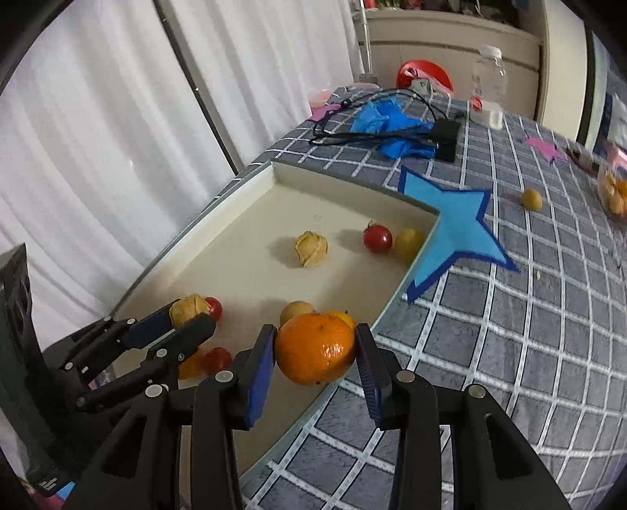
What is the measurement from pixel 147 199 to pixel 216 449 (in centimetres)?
62.2

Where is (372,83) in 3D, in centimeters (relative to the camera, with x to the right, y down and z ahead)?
(32.3, -106.4, 107.3)

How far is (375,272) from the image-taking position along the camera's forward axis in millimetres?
187

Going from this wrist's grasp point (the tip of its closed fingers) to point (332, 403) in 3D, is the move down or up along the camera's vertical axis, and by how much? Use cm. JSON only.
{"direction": "down", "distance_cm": 5.2}

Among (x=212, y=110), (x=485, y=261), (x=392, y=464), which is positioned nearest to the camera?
(x=392, y=464)

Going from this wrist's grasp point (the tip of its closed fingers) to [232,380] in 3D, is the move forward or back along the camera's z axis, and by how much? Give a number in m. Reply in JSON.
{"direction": "back", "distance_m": 0.056}

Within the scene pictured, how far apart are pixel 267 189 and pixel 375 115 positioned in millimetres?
205

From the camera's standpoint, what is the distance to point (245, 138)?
25.41 inches

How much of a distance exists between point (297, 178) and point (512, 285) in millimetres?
244

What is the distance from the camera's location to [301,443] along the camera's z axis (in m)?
0.129

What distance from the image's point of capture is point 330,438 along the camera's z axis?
0.420ft

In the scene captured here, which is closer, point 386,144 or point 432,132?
point 432,132

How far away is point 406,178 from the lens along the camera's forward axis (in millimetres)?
248

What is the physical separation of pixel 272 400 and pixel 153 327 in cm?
9.8

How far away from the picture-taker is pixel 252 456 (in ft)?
0.406

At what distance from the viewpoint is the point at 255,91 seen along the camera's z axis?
0.595m

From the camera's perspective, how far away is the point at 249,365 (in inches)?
3.28

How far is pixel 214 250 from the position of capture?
0.803 feet

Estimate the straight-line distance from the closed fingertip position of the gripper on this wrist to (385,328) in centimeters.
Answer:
5.9

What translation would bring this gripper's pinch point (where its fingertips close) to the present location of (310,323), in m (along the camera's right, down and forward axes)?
(-0.004, -0.013, -0.026)

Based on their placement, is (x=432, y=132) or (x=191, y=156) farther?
(x=191, y=156)

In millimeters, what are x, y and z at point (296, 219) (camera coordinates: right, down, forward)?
(-20, -50, 242)

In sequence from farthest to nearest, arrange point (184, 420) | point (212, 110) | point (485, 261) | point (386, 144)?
point (212, 110) > point (386, 144) > point (485, 261) > point (184, 420)

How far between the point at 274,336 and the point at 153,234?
1.937ft

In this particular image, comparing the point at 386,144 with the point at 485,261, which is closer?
the point at 485,261

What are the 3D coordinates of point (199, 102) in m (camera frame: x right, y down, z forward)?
(-0.310, -0.441, 0.478)

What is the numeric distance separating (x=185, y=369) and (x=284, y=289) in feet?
0.339
